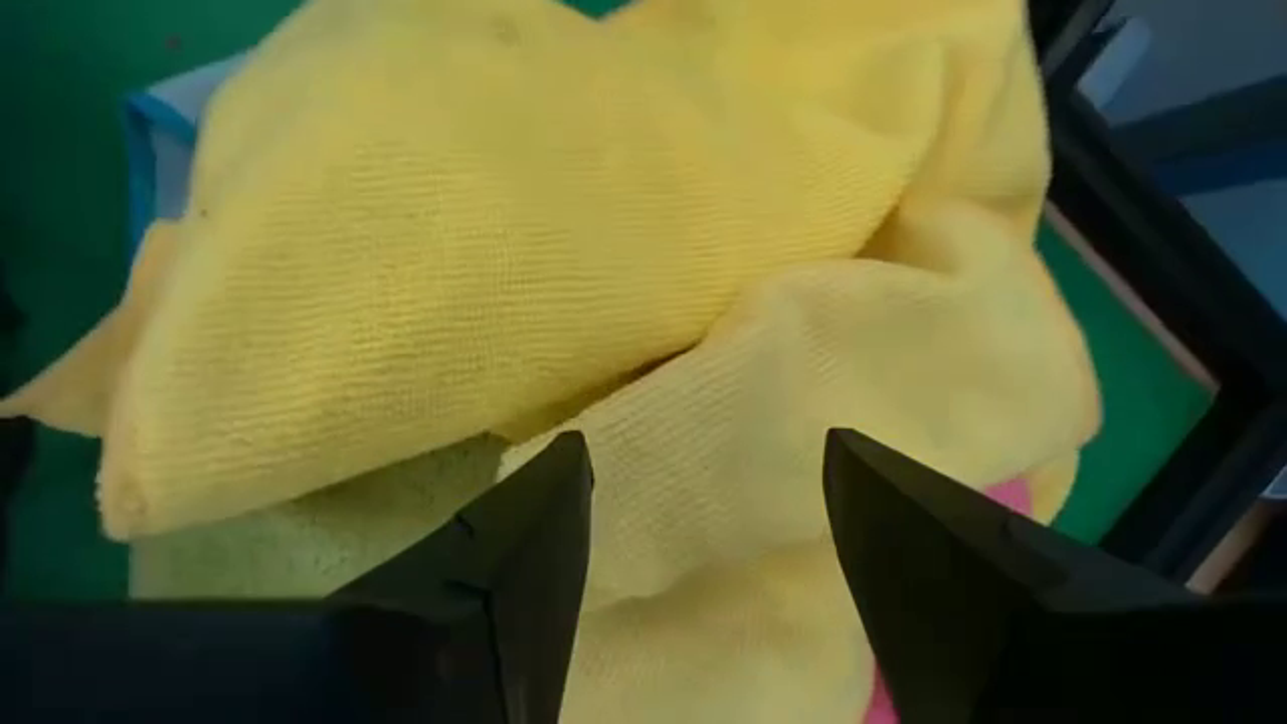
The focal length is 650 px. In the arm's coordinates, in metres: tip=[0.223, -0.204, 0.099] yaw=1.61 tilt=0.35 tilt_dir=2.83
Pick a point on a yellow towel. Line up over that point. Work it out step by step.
Yellow towel: at (650, 228)
Going straight down, the gripper lands at: (679, 448)
Error right in the image ≈ -0.005 m
Error up in the image ≈ 0.046 m
Image right, in the arm's axes = (cos(yaw), sin(yaw)) = (cos(1.61), sin(1.61)) = (-0.039, 0.999)
Image up, in the arm's axes = (-sin(yaw), cos(yaw)) = (-0.999, -0.039)
Move = error right * image right + error up * image up = -0.005 * (-0.039, 0.999) + 0.046 * (-0.999, -0.039) = (-0.046, -0.007) m
Goal = tip + move = (0.223, -0.204) + (-0.046, -0.007) = (0.177, -0.211) m
Length of the move = sqrt((-0.046)^2 + (-0.007)^2) = 0.047 m
Lined up before the move (within 0.02 m)? 0.047 >= 0.02, so no
